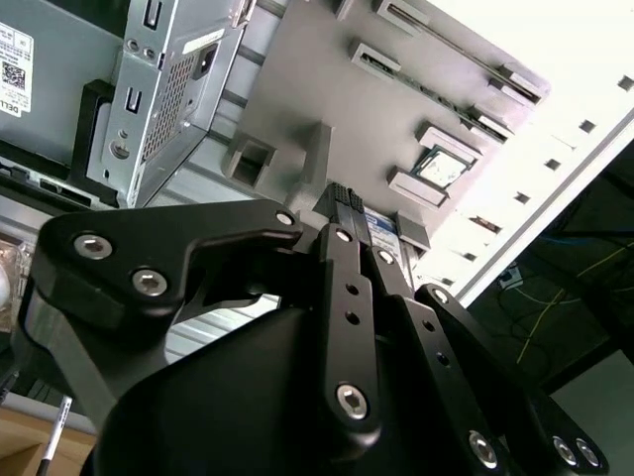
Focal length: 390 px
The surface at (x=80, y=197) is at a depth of 21 cm.
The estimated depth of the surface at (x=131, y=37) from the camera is 16 cm.
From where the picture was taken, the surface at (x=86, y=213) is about 8 cm away.
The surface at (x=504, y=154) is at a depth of 35 cm.
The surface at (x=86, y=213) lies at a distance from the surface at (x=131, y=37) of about 11 cm.
